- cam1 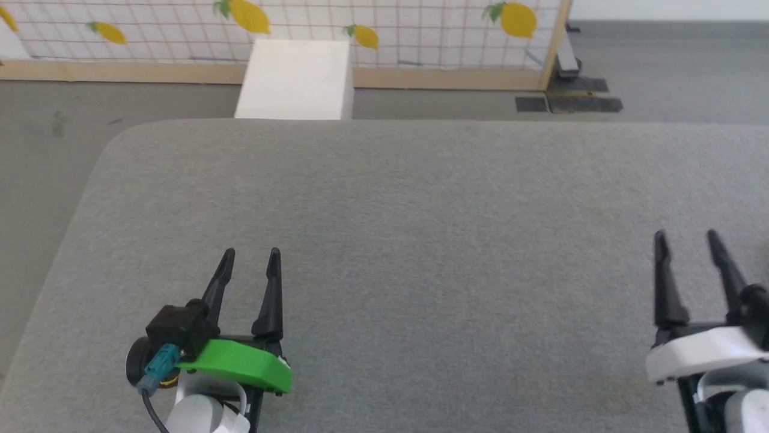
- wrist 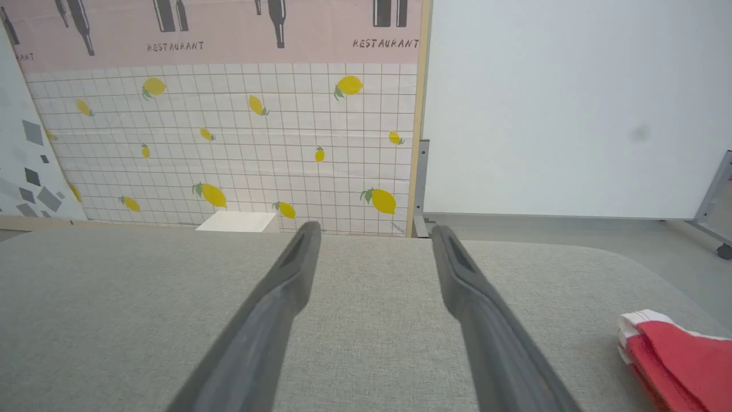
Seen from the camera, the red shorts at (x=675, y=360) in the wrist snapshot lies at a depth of 0.191 m.
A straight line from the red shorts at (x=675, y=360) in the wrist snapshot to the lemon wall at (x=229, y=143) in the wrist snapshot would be 1.021 m long.
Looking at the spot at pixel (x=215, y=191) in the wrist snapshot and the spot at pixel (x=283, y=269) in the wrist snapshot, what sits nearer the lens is the spot at pixel (x=283, y=269) in the wrist snapshot.
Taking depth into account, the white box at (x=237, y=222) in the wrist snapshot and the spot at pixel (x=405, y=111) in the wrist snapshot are 0.650 m apart.
